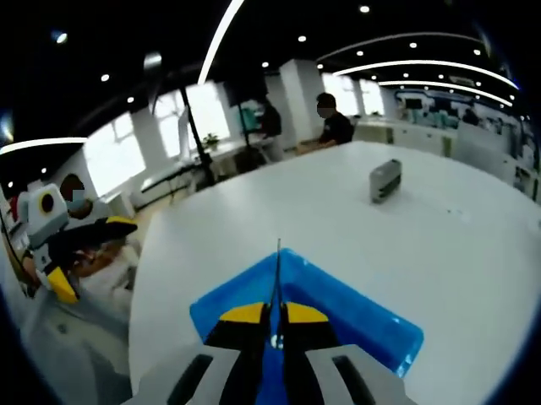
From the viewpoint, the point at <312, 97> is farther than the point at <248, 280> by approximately 2916 mm.
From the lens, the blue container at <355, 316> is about 127 mm away.
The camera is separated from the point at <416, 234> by 223 mm.
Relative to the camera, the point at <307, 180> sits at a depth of 515 mm.
